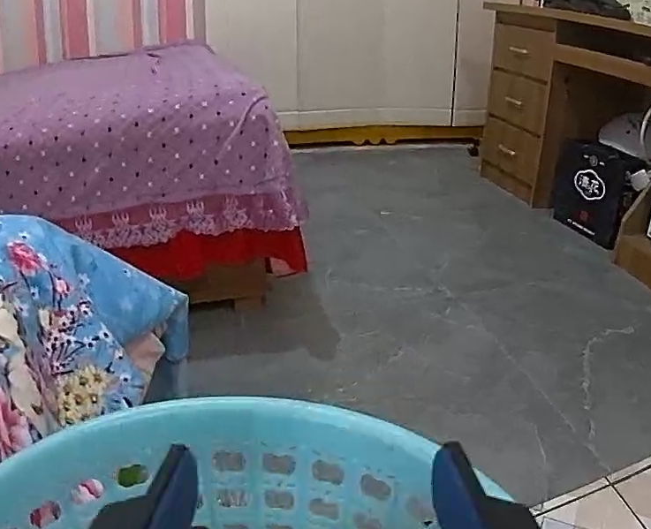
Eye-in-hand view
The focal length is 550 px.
Can you tell how far the spot at pixel (517,397) is from the camera? Round it. Write numbers in words. Ninety-nine centimetres.
Compare the spot at pixel (645,59) with the spot at pixel (485,51): which one is closer to the camera? The spot at pixel (645,59).
For this image, determine the depth of the spot at pixel (571,349). Round it. Write numbers in words. One hundred thirteen centimetres.
How much depth separates the spot at pixel (228,91) from the spot at pixel (49,6)? Round it. Write numbers in words. One hundred thirty-four centimetres.
The spot at pixel (485,51) to the spot at pixel (571,349), how far? Round it. Write numbers in words. One hundred ninety-two centimetres.
